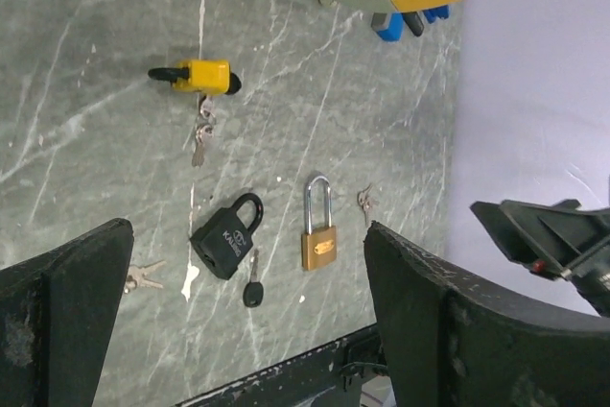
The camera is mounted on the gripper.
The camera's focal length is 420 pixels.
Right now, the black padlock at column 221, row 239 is 25.0 centimetres from the gripper tips.
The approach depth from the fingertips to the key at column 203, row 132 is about 20.6 centimetres.
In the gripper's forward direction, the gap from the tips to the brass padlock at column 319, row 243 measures 18.6 centimetres.
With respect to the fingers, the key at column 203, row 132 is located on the left.
